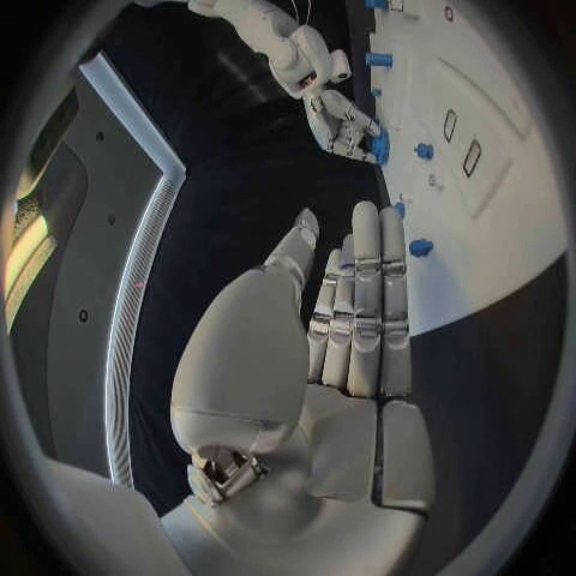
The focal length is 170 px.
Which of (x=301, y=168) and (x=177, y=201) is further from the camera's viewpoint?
(x=177, y=201)

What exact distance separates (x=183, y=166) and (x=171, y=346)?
1494 millimetres

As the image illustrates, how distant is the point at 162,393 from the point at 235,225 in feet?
3.211

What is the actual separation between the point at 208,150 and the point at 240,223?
953 millimetres

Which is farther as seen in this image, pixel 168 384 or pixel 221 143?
pixel 221 143

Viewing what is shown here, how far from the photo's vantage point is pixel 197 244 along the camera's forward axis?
3.207 ft

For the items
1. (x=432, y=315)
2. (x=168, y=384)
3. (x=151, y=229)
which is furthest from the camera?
(x=151, y=229)

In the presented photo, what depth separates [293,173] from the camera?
0.921m

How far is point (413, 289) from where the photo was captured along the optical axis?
0.692 ft

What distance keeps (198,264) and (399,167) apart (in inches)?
41.05

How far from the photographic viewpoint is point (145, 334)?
89.8 centimetres

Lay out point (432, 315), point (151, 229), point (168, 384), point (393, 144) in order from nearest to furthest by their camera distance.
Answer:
1. point (432, 315)
2. point (393, 144)
3. point (168, 384)
4. point (151, 229)

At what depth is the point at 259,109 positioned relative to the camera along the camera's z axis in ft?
3.054

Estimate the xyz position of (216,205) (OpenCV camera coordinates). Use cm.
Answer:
(-52.5, -47.3, 103.0)

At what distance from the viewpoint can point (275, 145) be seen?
1056 mm

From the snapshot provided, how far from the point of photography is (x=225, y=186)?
1069mm

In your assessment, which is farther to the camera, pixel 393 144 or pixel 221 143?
pixel 221 143

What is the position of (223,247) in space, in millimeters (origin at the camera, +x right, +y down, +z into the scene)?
(-392, -194, 898)

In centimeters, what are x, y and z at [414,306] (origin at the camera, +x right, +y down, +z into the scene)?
(19.3, 2.2, 21.1)

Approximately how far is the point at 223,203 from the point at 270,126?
0.629 m

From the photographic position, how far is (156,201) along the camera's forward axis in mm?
1086

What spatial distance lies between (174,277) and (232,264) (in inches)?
19.51

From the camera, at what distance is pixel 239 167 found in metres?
1.093
